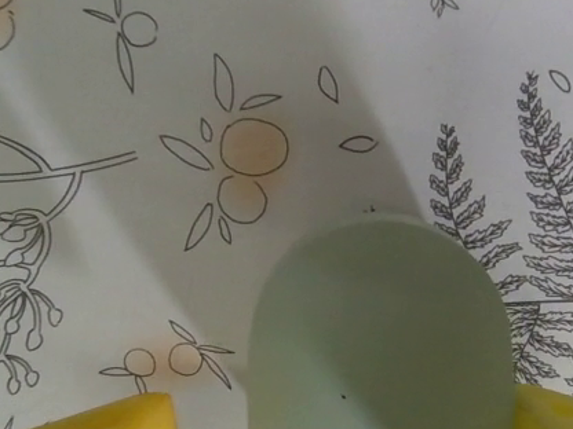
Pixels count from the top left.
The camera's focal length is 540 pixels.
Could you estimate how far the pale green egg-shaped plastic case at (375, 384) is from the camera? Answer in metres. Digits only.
0.080

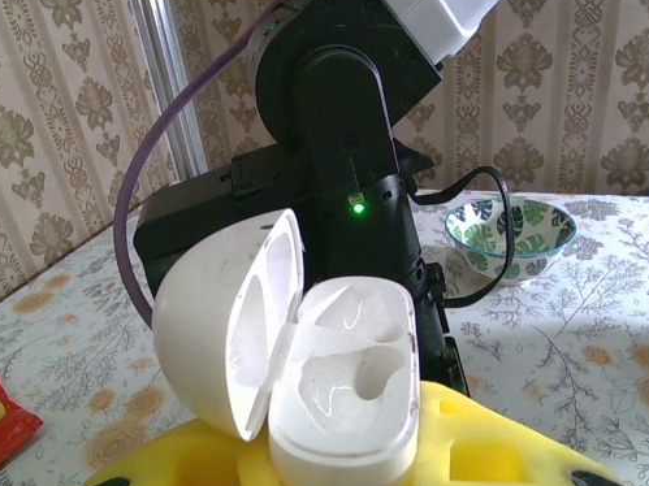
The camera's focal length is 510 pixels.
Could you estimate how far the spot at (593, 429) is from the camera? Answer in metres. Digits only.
0.337

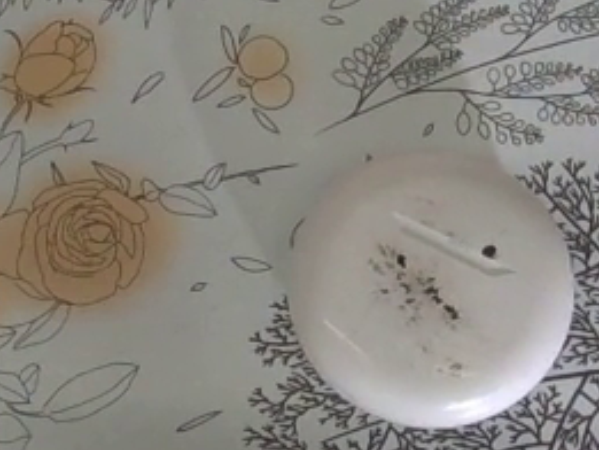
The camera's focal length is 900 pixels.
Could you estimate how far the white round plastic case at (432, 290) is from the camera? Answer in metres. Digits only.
0.155

